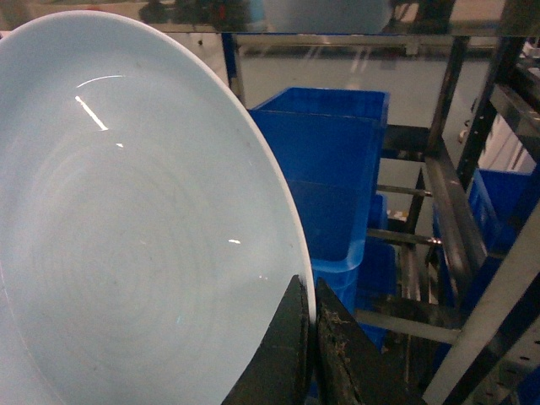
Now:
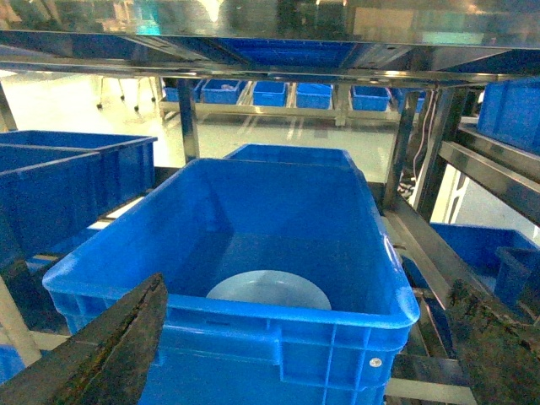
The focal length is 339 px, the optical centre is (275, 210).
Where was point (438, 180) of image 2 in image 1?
[486, 127]
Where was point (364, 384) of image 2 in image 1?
hidden
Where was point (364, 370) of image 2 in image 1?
hidden
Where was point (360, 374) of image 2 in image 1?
hidden
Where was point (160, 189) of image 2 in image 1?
hidden
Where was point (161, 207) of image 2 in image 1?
hidden
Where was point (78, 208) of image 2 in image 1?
hidden
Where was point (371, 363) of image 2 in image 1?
hidden
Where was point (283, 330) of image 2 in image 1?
hidden
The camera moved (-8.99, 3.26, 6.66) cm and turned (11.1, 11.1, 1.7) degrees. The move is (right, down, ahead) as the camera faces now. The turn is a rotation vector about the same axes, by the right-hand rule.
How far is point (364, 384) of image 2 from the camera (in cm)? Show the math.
In image 1: hidden, so can't triangulate
Estimated depth ≈ 28.3 cm
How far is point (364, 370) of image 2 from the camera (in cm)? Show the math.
In image 1: hidden, so can't triangulate
Estimated depth ≈ 27.7 cm
